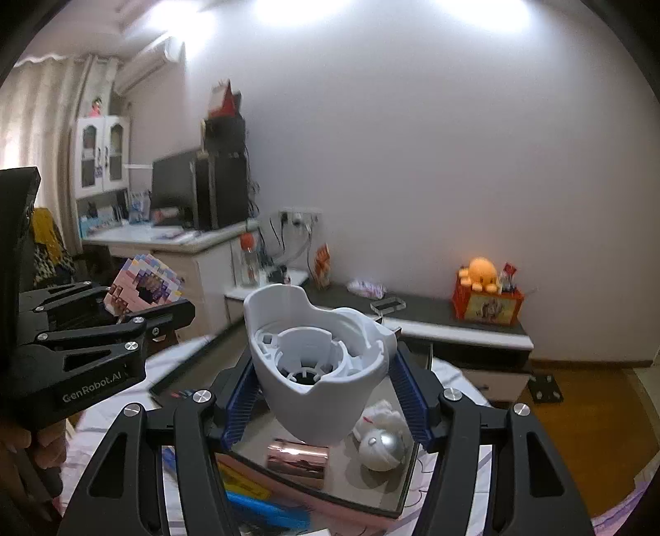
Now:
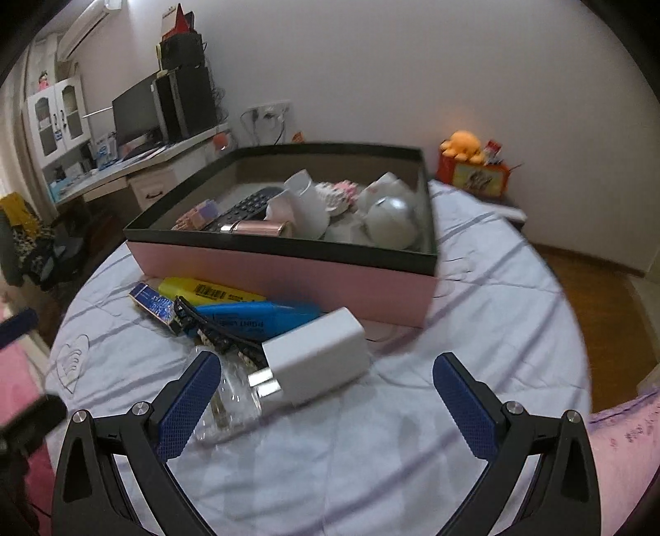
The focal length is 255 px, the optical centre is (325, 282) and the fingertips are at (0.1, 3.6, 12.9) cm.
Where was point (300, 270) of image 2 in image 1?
[300, 496]
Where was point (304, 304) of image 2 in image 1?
[299, 509]
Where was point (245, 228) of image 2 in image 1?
[271, 452]
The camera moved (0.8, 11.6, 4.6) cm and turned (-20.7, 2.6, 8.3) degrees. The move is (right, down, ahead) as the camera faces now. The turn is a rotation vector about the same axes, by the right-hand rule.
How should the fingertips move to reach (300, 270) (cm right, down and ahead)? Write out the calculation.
In image 1: (300, 496)
Lens distortion: too large to triangulate
Depth ~ 15.4 cm
Right of the camera = (x - centre x) * depth / focal length = (300 - 325) * 15.4 / 255 = -1.5 cm
Down from the camera = (y - centre y) * depth / focal length = (270 - 282) * 15.4 / 255 = -0.7 cm
From the fingertips = (right, down, depth) - fingertips = (-1.5, -0.7, 15.4) - (0.1, 3.6, 12.9) = (-1.6, -4.3, 2.5) cm
Between the fingers? no
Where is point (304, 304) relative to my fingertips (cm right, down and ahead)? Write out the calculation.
In image 1: (299, 509)
Lens distortion: too large to triangulate
Depth ~ 16.5 cm
Right of the camera = (x - centre x) * depth / focal length = (304 - 325) * 16.5 / 255 = -1.4 cm
Down from the camera = (y - centre y) * depth / focal length = (304 - 282) * 16.5 / 255 = 1.4 cm
From the fingertips = (right, down, depth) - fingertips = (-1.4, 1.4, 16.5) - (0.1, 3.6, 12.9) = (-1.5, -2.2, 3.6) cm
Between the fingers? no
